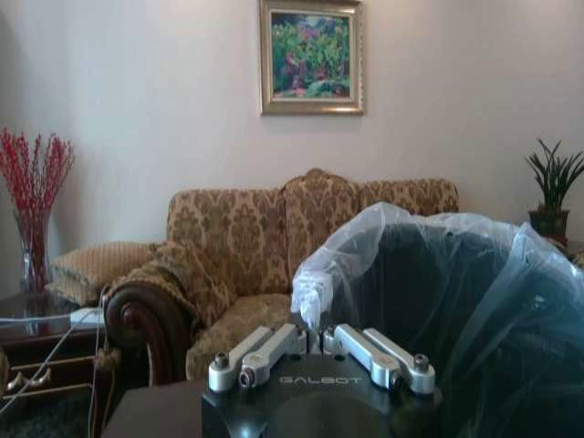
Measured from the camera, the spot at (252, 208) is 1.93 m away.
The camera's distance to the spot at (102, 229) comes out to 2.04 m.
From the camera's viewpoint, the closer of the spot at (537, 108) and the spot at (210, 19) is the spot at (210, 19).
From where the picture was taken, the spot at (376, 182) is about 2.13 m away.
Between the spot at (269, 197) and the spot at (252, 208), the distance is 0.13 m.
From the viewpoint of this photo, the spot at (269, 197) is 1.98 m away.
The distance between the lens and the spot at (180, 213) is 1.84 m.
